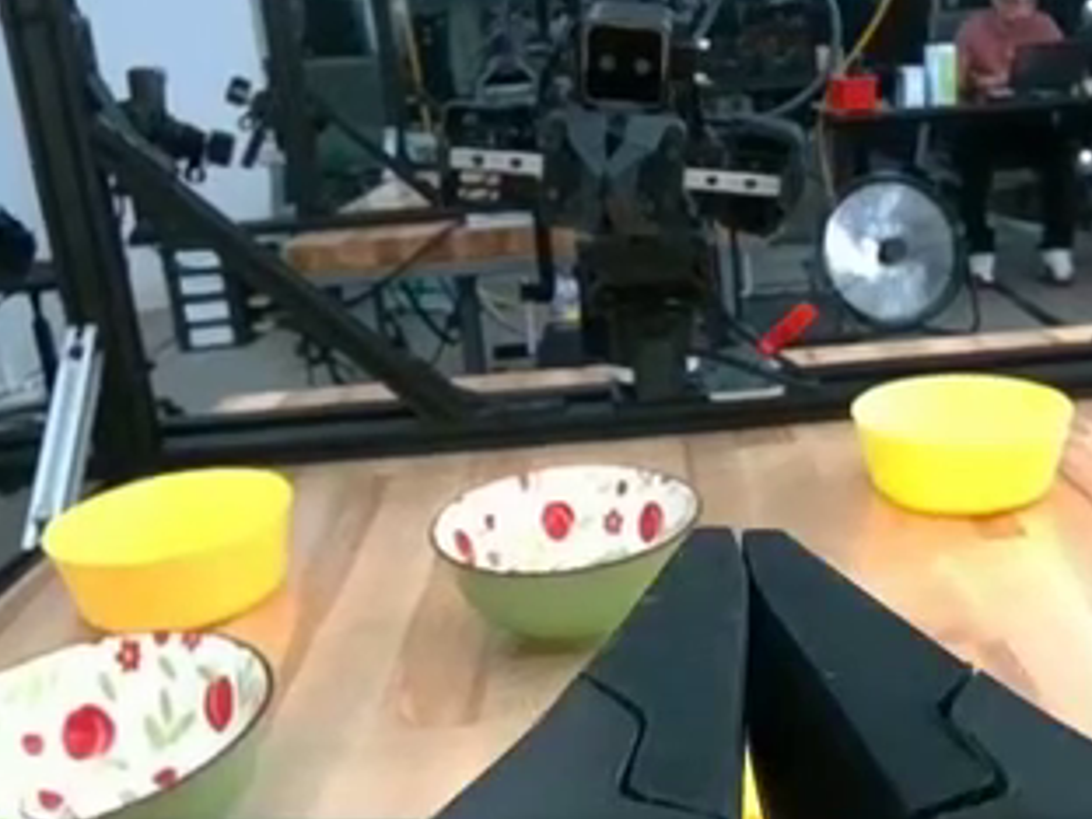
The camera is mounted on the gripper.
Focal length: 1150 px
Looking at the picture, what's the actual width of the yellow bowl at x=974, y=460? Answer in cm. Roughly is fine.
About 11 centimetres.
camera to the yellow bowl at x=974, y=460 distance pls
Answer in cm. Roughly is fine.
About 59 centimetres.
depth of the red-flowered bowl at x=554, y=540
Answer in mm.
About 572 millimetres.
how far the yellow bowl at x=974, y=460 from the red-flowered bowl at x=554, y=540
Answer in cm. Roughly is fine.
About 22 centimetres.
